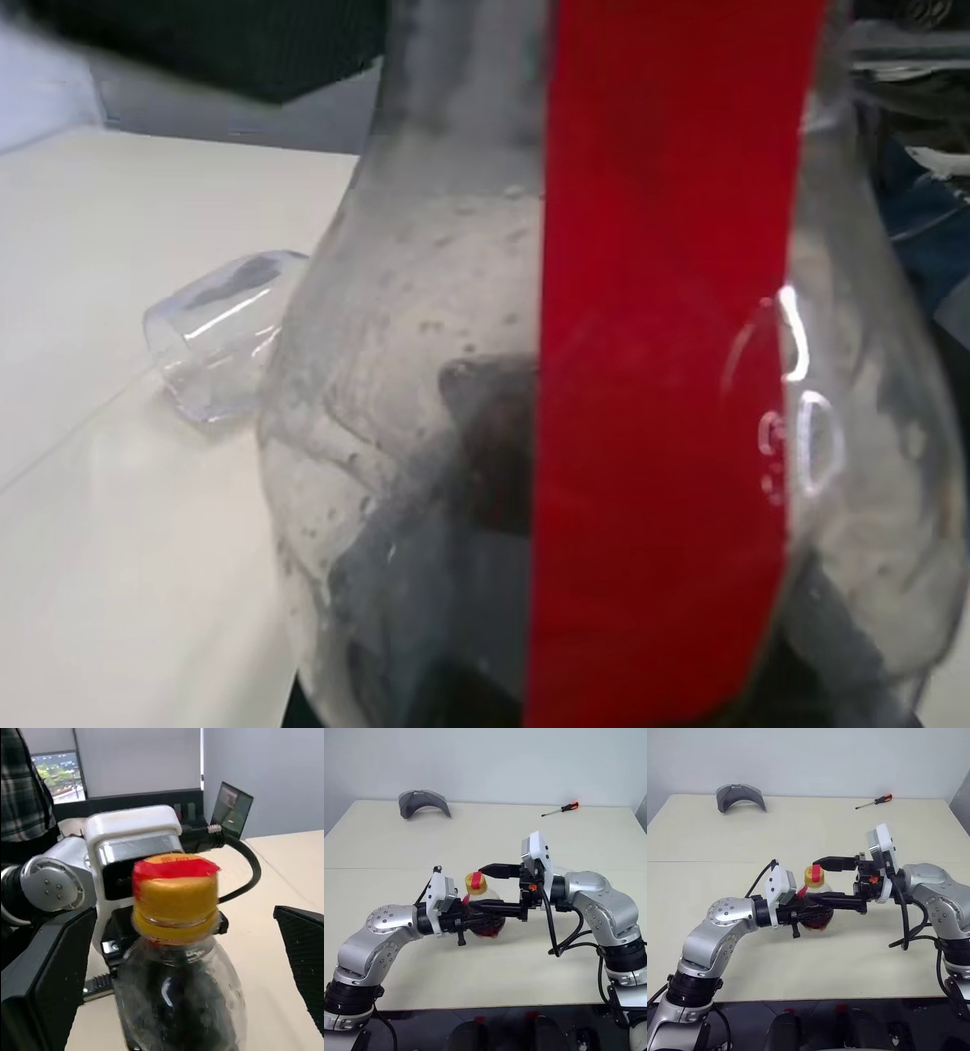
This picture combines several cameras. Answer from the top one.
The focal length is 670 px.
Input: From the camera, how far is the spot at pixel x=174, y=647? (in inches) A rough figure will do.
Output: 9 inches
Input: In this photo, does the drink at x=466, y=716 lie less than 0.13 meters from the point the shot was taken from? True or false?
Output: True
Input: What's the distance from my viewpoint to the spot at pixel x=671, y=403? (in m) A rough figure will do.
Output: 0.07 meters
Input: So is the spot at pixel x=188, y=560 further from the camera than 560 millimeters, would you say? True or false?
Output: False
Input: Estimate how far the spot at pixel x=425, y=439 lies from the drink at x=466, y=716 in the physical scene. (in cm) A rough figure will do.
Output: 4 centimeters
